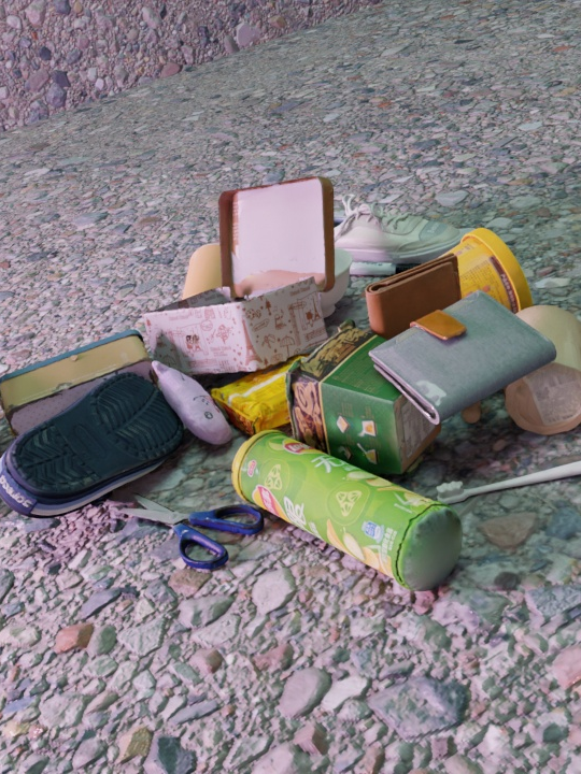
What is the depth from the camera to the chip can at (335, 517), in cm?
82.2
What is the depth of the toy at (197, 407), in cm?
102.7
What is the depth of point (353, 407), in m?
0.861
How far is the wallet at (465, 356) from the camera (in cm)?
85.9
